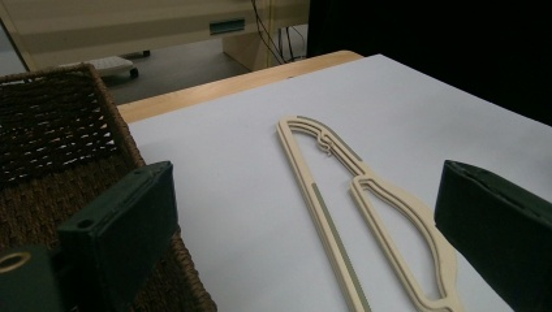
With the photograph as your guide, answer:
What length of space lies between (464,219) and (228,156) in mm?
317

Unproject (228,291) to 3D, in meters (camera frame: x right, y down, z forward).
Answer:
(-0.041, 0.117, 0.243)

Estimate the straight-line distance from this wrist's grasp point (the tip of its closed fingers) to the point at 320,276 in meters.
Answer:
0.181

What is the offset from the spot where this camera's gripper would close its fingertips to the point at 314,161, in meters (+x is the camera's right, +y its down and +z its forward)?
(0.041, 0.000, 0.265)

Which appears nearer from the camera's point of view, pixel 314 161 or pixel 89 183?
pixel 89 183

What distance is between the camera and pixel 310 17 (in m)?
1.557

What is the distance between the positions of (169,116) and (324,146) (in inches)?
9.52

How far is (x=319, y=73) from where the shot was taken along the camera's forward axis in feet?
1.931

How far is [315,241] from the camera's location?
0.287 meters

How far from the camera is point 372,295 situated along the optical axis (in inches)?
9.75

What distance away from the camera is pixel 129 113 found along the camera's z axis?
1.536 feet

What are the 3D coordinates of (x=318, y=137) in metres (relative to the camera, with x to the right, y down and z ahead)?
(0.060, -0.027, 0.406)

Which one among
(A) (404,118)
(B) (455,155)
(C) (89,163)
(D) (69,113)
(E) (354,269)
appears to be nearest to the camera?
(E) (354,269)

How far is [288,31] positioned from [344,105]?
5.754 ft

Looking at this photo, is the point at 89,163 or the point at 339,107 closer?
the point at 89,163

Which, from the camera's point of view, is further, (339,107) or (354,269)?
(339,107)

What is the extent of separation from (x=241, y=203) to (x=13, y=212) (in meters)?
0.227

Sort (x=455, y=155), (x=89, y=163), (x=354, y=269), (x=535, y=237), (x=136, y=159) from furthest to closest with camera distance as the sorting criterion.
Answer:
(x=455, y=155)
(x=89, y=163)
(x=354, y=269)
(x=136, y=159)
(x=535, y=237)

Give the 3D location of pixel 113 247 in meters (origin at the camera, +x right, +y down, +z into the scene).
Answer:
(-0.036, 0.020, 0.062)

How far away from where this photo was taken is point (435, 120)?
477 mm

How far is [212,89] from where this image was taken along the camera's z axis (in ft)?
1.800

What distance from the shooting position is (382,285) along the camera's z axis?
0.838ft

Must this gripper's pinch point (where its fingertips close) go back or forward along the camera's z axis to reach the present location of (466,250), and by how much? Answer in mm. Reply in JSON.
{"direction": "back", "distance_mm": 32}

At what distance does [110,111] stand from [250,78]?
39.0 centimetres

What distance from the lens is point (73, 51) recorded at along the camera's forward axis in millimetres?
1192

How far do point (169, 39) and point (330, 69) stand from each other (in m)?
1.102

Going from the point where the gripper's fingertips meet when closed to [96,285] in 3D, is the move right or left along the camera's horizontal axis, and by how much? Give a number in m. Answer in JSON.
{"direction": "left", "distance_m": 0.047}
